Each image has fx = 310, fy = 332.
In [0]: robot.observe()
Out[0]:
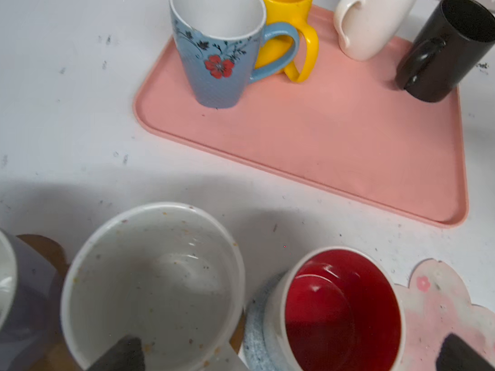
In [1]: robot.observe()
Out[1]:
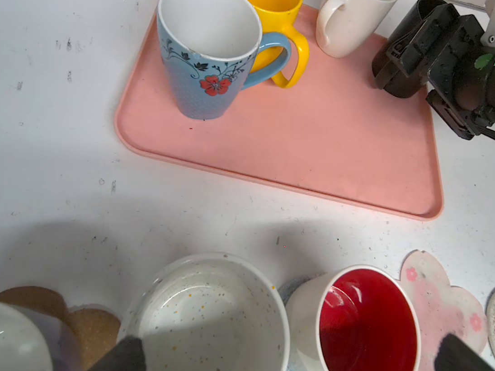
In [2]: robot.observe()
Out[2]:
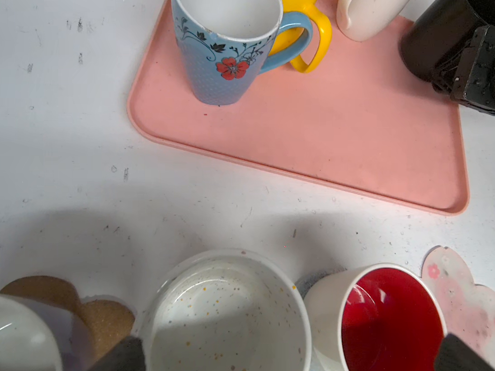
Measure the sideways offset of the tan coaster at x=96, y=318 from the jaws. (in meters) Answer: left by 0.136 meters
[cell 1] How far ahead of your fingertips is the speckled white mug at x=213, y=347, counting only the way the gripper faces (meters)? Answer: 0.094 meters
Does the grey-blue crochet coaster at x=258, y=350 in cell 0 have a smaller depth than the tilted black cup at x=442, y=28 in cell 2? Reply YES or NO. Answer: YES
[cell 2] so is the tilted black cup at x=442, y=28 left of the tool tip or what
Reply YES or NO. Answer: NO
